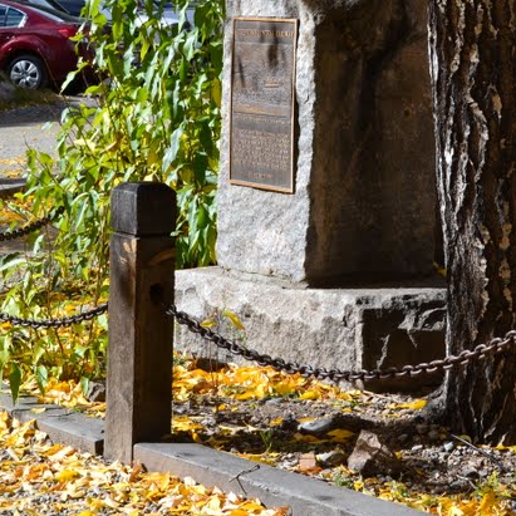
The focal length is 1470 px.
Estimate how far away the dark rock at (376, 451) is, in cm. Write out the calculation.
Opposite edges: (346, 460), (399, 460)
Physical span ≈ 17.8 cm
Apparent span = 399 − 346 = 53 px
Distance from the camera = focal length × physical span / apparent span = 1470 × 17.8 / 53 = 493.7 cm
